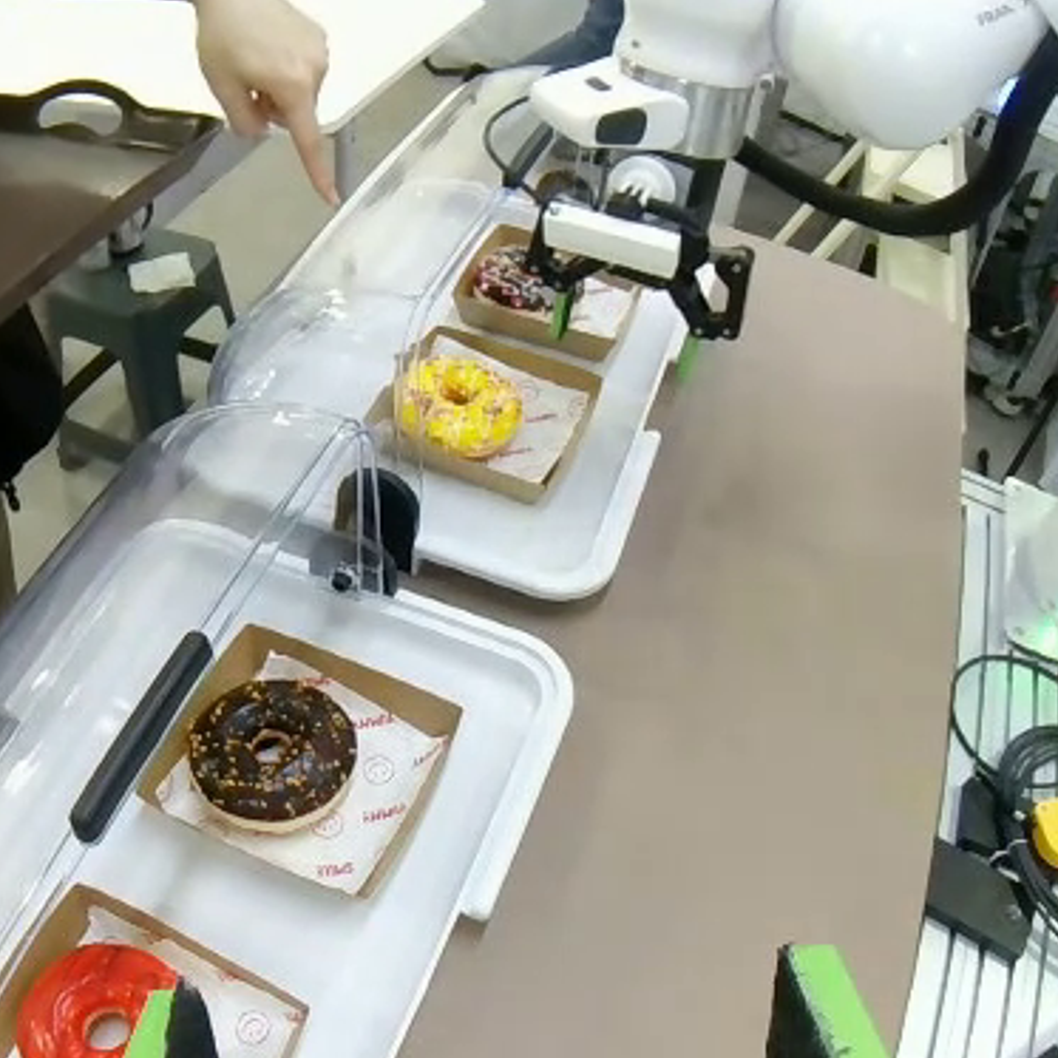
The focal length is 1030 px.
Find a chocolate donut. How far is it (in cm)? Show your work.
Position in the image: (273, 750)
Edge pixels: (188, 757), (355, 757)
Apparent span = 355 − 188 = 167 px
Physical span ≈ 9.3 cm
Depth = focal length × physical span / apparent span = 1030 × 9.3 / 167 = 57.4 cm
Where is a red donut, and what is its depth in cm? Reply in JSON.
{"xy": [97, 982], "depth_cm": 48.3}
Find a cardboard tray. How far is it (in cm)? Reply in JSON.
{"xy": [424, 707], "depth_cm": 59.3}
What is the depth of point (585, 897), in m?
0.555
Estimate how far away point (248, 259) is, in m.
2.388
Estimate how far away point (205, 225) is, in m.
2.474
